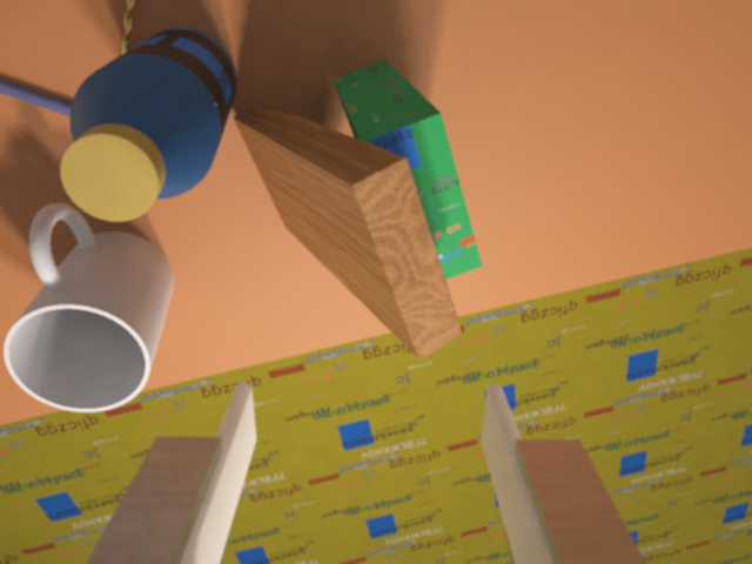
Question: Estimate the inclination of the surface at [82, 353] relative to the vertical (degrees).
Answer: 1 deg

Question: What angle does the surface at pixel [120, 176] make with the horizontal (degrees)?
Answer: 0 deg

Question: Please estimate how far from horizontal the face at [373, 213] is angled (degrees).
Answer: 17 deg

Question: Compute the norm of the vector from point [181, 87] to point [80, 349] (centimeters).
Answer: 23 cm

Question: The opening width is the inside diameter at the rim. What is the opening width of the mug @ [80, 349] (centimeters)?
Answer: 7 cm

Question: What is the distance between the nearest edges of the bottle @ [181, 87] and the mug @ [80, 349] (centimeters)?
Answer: 7 cm

